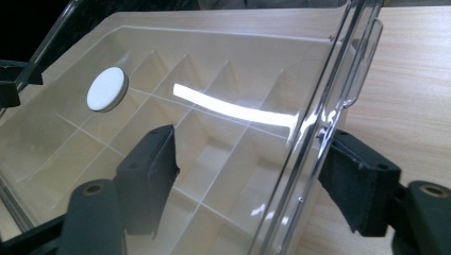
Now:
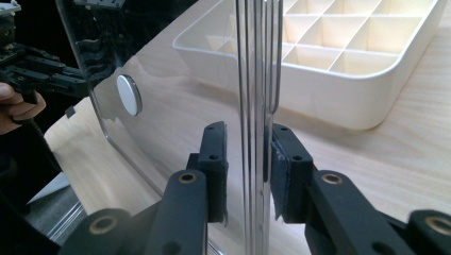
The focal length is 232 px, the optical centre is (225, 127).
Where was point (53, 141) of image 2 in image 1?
out of view
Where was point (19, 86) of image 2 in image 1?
out of view
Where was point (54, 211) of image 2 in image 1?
out of view
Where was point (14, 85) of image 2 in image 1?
out of view
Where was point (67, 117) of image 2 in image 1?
out of view
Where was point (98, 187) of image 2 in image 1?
out of view
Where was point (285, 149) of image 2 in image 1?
on the gripper
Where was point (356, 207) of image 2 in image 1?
on the gripper
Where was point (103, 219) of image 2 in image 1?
on the gripper
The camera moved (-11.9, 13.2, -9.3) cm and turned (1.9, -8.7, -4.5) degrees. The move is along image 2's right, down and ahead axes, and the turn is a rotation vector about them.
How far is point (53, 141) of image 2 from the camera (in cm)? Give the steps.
Same point in image 1: out of view, so can't triangulate
Estimated depth ≈ 46.8 cm
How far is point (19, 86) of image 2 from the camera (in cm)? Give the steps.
Same point in image 1: out of view, so can't triangulate
Estimated depth ≈ 26.8 cm
